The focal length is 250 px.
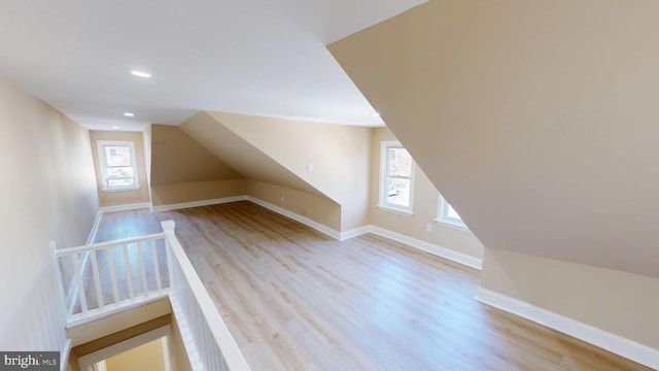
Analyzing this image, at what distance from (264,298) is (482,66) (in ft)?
9.29

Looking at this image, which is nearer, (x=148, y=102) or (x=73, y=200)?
(x=148, y=102)

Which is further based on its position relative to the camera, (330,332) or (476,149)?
(330,332)

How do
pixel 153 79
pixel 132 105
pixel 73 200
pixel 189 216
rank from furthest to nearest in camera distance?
pixel 189 216 → pixel 73 200 → pixel 132 105 → pixel 153 79

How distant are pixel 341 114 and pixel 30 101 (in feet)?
9.43

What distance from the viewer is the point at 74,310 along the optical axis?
98.0 inches

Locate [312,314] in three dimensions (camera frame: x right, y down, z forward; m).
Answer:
(-0.17, 1.32, 2.53)

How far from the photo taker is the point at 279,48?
3.98 feet

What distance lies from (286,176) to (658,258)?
13.5 feet

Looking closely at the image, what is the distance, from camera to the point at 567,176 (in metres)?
1.30

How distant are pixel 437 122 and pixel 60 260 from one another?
11.4 feet

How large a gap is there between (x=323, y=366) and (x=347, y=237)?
274cm

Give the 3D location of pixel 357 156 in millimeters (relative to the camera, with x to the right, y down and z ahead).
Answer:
(535, -555, 4691)

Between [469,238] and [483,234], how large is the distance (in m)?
1.22

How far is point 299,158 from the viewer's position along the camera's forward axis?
3.90 m

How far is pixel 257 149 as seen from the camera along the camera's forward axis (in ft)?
11.7

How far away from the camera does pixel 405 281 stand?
3.16 m

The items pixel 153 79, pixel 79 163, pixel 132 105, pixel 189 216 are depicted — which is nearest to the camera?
pixel 153 79

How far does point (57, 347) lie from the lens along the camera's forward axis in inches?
80.4

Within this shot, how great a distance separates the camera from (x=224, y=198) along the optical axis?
7230 millimetres

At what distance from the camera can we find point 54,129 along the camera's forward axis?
270 centimetres

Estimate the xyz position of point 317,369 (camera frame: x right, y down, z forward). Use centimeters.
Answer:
(-9, 142, 192)

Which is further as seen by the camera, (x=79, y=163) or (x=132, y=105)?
(x=79, y=163)
